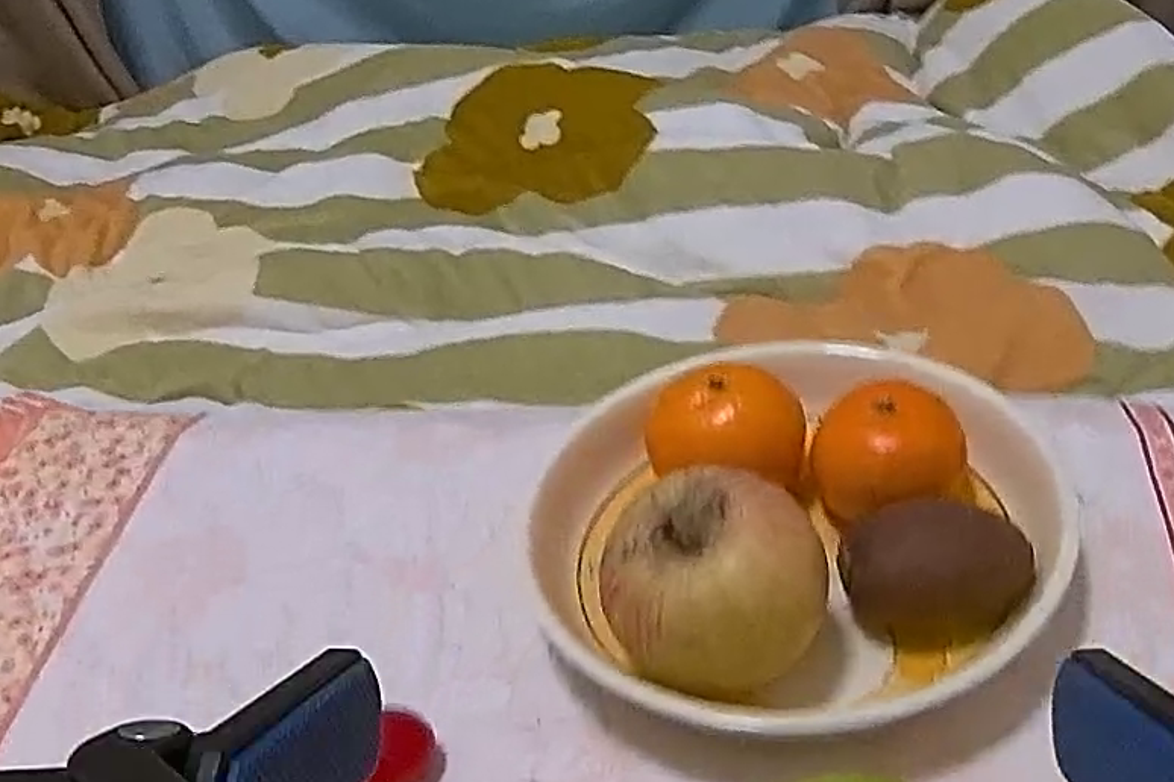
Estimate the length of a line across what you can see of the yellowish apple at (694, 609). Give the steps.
Actual span: about 7.1 cm
Endpoints: (665, 687), (746, 473)
Span in the image = sqrt((746 - 665)^2 + (687 - 473)^2) = 229 px
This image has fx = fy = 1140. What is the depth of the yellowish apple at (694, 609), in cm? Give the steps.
Depth = focal length * actual span / span in the image = 1140 * 7.1 / 229 = 35.3 cm
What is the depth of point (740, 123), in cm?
102.7
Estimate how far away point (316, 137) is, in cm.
120.4
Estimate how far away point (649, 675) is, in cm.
34.3
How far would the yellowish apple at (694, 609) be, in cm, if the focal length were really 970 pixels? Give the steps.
Depth = focal length * actual span / span in the image = 970 * 7.1 / 229 = 30.1 cm
